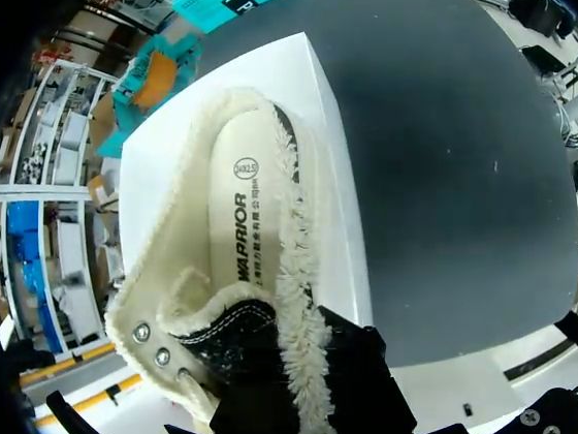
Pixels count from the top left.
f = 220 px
1. Along the optical axis, what's the offset from the surface at 321,97 to the surface at 470,363? Tell me briefly.
6 centimetres.
2. If I drew a straight line from the surface at 414,181 to the surface at 373,143, how long would it be? Tell me briefly.
Roughly 7 centimetres.
3. What is the distance between the surface at 470,363 and the surface at 462,347, measured point to point? Answer in a sentence.
They're about 6 centimetres apart.
4. how far away is the surface at 485,254 from the camera in this shot
Tell me briefly.
Around 19 centimetres.
5. Tell me how far into the scene the surface at 414,181 sits, measured from the camera. Tell me briefly.
Approximately 23 centimetres.
6. Any idea how far the surface at 321,97 is from the surface at 145,122? Tell me briefly.
24 centimetres
7. How far does the camera sit from the surface at 462,347? Answer in a sentence.
I'd estimate 19 centimetres.
8. Tell me the distance from the camera to the surface at 373,143. Tell me briefly.
Estimated at 25 centimetres.
